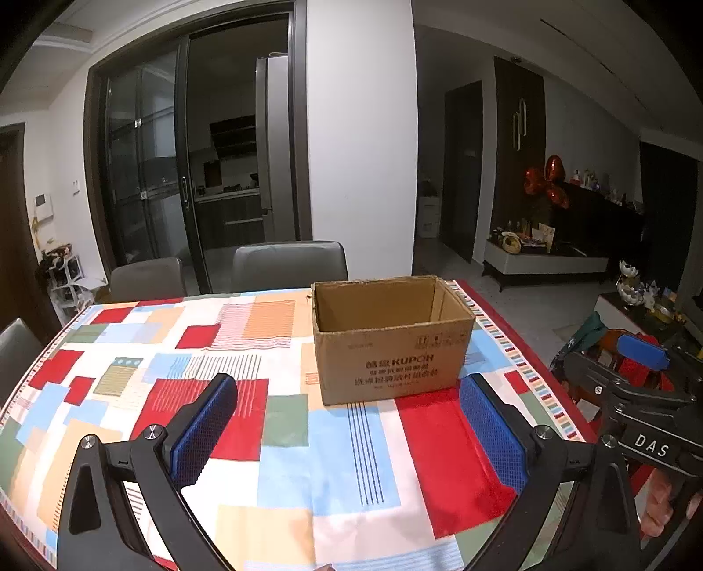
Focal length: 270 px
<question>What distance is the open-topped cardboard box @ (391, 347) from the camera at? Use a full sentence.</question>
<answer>In this image, the depth of the open-topped cardboard box @ (391, 347) is roughly 0.363 meters.</answer>
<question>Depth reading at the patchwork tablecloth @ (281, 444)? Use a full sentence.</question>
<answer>Along the camera's viewing axis, the patchwork tablecloth @ (281, 444) is 0.349 meters out.</answer>
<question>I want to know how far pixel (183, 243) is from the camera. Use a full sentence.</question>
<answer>The scene depth at pixel (183, 243) is 1.516 meters.</answer>
